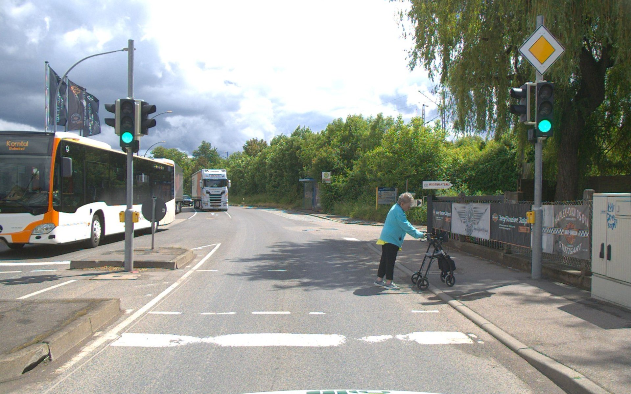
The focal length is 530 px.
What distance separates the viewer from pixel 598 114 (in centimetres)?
2087

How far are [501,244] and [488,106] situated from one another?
280 inches

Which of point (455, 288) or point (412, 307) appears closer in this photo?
point (412, 307)

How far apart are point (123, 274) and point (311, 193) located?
140ft

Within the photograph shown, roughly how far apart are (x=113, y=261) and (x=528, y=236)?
8.07 metres

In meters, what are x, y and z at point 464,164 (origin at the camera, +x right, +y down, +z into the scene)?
(10.25, -1.97, 37.84)

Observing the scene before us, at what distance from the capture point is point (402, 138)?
3693 centimetres

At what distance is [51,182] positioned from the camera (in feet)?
44.8

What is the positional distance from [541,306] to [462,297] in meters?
1.06

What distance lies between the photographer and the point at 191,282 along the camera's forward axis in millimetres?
9056

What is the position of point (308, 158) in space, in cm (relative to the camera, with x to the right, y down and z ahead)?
(-128, -351, 5596)

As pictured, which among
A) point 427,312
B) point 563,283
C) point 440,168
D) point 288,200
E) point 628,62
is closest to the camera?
point 427,312

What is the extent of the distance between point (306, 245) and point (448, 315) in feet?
31.2

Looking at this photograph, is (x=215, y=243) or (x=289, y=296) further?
(x=215, y=243)

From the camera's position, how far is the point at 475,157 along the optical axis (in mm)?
37710

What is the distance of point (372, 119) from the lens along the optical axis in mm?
50460

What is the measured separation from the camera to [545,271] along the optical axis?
9432 mm

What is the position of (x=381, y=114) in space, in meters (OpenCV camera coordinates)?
(4.71, -5.83, 41.02)

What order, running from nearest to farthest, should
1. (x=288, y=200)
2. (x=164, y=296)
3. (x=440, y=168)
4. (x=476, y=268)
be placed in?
(x=164, y=296) < (x=476, y=268) < (x=440, y=168) < (x=288, y=200)

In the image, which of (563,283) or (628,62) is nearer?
(563,283)

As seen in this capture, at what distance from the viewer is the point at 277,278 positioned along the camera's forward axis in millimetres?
9662

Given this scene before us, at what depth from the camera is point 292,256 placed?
42.7ft

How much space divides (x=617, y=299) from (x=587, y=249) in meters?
1.43
